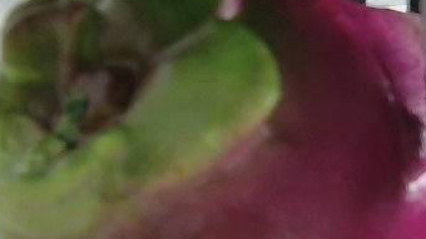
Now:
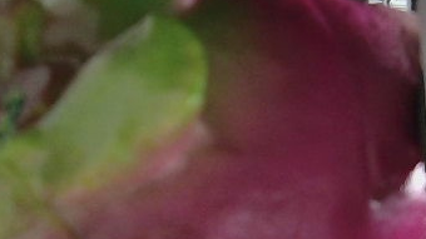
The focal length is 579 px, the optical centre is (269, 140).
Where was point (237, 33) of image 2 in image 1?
moved
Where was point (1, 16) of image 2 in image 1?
moved
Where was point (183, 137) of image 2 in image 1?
moved
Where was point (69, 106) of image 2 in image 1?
moved
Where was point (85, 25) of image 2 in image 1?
moved
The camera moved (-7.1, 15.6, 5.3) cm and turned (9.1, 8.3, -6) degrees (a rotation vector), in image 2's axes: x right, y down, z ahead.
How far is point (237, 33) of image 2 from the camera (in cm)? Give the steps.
Match in image 1: it moved, so can't triangulate
Depth by eye ~ 8.7 cm
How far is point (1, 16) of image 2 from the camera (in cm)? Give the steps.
Match in image 1: it moved, so can't triangulate
Depth by eye ~ 8.6 cm
